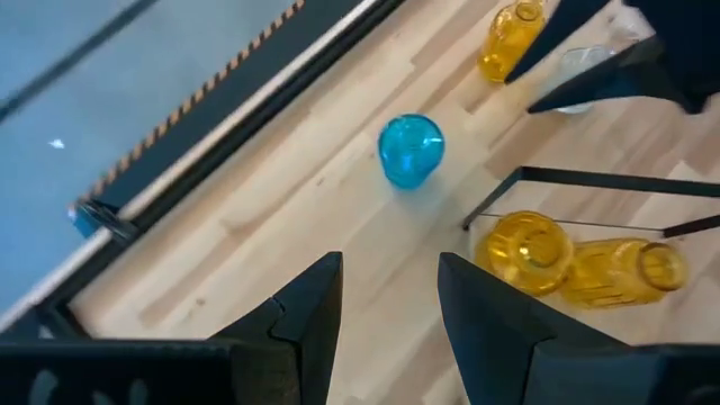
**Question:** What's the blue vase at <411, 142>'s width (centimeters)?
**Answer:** Probably around 7.4 centimeters.

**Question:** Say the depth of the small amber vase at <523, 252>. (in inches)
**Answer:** It's 11.7 inches away.

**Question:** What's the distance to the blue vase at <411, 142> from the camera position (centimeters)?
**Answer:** About 37.1 centimeters from the camera.

